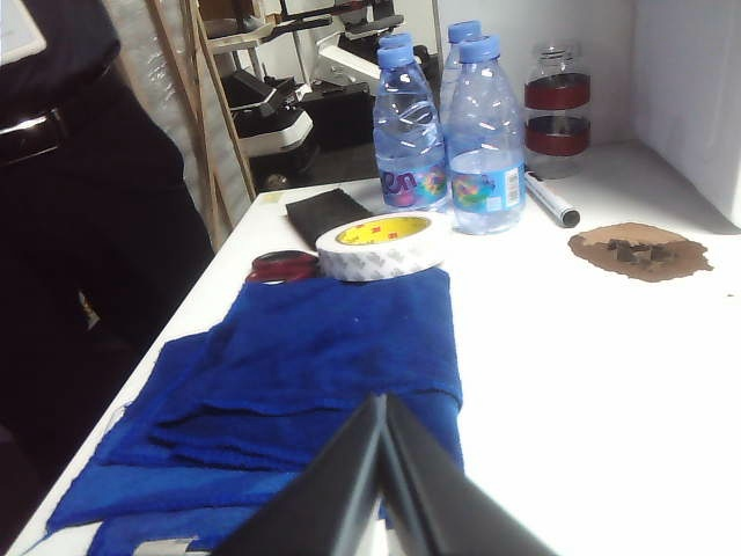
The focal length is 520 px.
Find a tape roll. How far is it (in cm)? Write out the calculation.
Position in the image: (397, 243)
Edges: (320, 259), (448, 234)
Span in pixels = sqrt((448 - 320)^2 + (259 - 234)^2) = 130 px
True span: about 10.9 cm
Distance from the camera = focal length * true span / span in pixels = 520 * 10.9 / 130 = 43.6 cm
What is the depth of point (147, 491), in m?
0.302
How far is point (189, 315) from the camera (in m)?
0.466
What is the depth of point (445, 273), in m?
0.415
